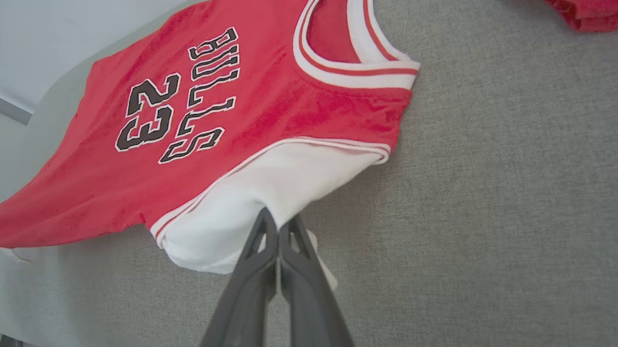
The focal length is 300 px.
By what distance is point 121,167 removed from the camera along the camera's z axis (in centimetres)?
27.8

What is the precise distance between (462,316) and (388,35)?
7.30 inches

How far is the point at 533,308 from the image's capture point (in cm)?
14.0

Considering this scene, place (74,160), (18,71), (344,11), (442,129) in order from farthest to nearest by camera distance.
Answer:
1. (18,71)
2. (74,160)
3. (344,11)
4. (442,129)

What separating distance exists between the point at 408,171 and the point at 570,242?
3.23 inches

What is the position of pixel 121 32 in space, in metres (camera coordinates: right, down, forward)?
(-0.430, -0.325, 0.645)

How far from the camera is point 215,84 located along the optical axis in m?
0.276

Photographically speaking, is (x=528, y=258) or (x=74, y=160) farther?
(x=74, y=160)

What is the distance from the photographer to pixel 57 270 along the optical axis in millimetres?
305

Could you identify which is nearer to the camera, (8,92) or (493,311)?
(493,311)

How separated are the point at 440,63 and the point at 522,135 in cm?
6.5

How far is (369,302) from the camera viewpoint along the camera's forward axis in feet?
0.550

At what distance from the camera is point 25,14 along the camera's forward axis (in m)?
0.602

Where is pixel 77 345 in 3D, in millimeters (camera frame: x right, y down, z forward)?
(-235, 175, 269)

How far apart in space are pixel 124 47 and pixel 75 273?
336 mm

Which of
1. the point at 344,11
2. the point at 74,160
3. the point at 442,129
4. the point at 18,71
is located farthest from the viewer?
the point at 18,71

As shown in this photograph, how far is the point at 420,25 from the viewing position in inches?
8.29

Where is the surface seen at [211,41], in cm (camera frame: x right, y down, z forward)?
(-10.3, -13.9, 30.6)

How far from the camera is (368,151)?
0.563 ft

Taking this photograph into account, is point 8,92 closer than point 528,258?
No

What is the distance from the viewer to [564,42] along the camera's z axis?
0.556 ft

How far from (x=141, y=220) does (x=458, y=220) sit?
0.781 ft

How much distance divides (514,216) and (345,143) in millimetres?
95
